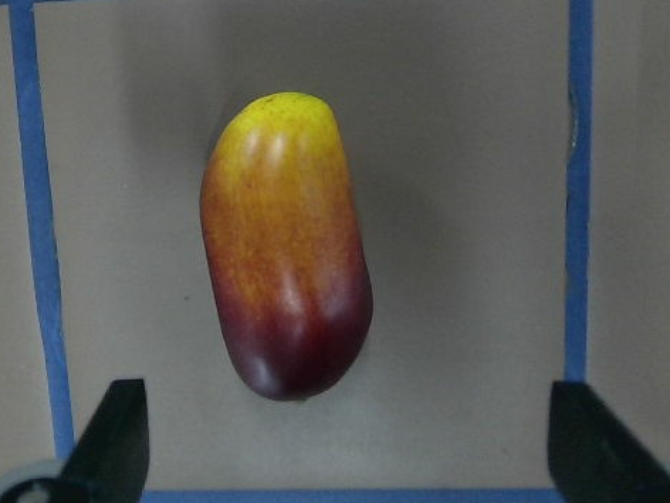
Query: Find the distance between the mango and the camera. Use mm.
Result: About 259 mm.
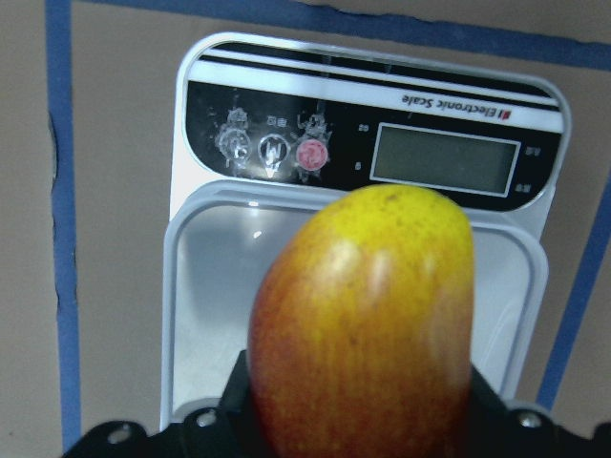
Query: Find the distance between the round buttons and the camera. Use mm.
Result: About 172 mm.
